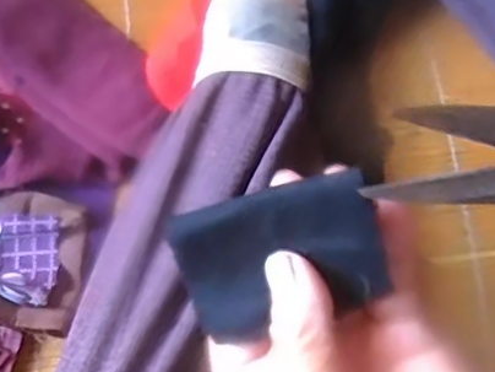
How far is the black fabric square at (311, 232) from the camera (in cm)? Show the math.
Edges: (185, 289), (380, 226)
True size ≈ 6.7 cm
Size in pixels = √((380 - 185)² + (289 - 226)²) = 205 px
Focal length ≈ 690 px
Distance = focal length × true size / size in pixels = 690 × 6.7 / 205 = 22.6 cm
